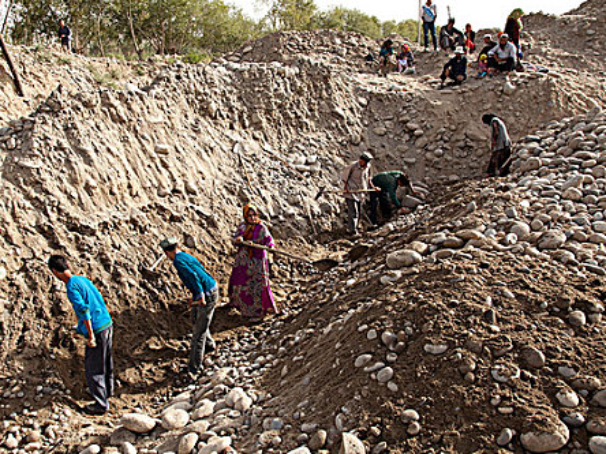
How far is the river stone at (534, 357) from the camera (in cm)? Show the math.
Opposite edges: (521, 357), (545, 357)
Real size ≈ 15.3 cm
Apparent size = 545 − 521 = 24 px
Focal length ≈ 520 px
Depth = focal length × real size / apparent size = 520 × 15.3 / 24 = 331.5 cm
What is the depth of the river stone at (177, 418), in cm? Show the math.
Opposite edges: (160, 419), (190, 419)
Real size ≈ 23.1 cm
Apparent size = 190 − 160 = 30 px
Depth = focal length × real size / apparent size = 520 × 23.1 / 30 = 400.4 cm
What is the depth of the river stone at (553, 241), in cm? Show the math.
Opposite edges: (538, 241), (566, 241)
Real size ≈ 24.8 cm
Apparent size = 566 − 538 = 28 px
Depth = focal length × real size / apparent size = 520 × 24.8 / 28 = 460.6 cm
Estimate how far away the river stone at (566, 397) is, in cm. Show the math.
Opposite edges: (556, 398), (579, 398)
Real size ≈ 13.3 cm
Apparent size = 579 − 556 = 23 px
Depth = focal length × real size / apparent size = 520 × 13.3 / 23 = 300.7 cm
